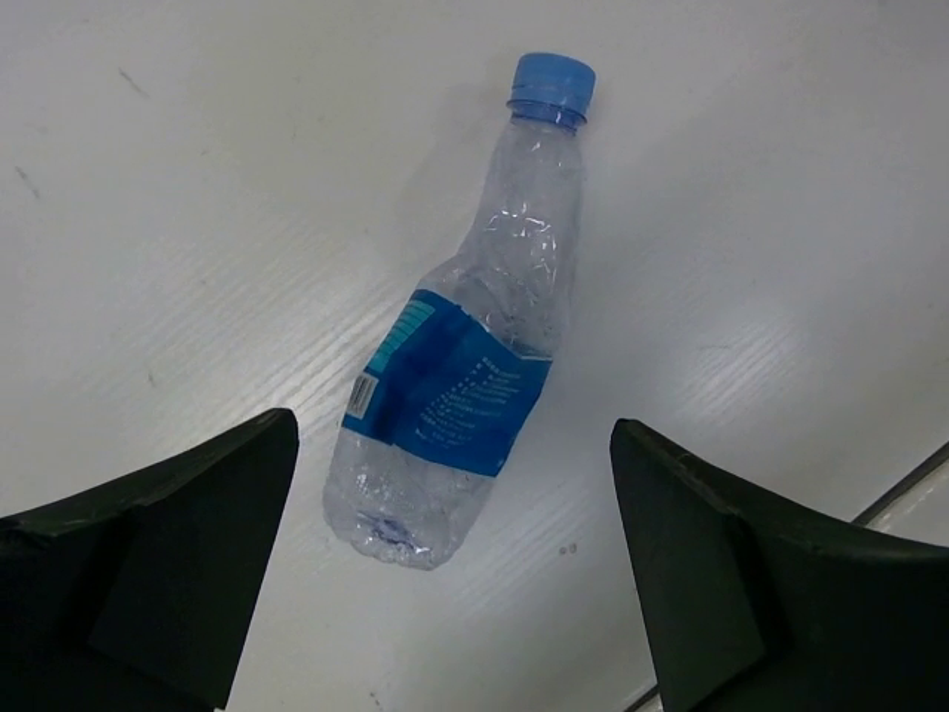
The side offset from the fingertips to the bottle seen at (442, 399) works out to 0.7 cm left.
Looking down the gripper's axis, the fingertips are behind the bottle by 5.2 cm.
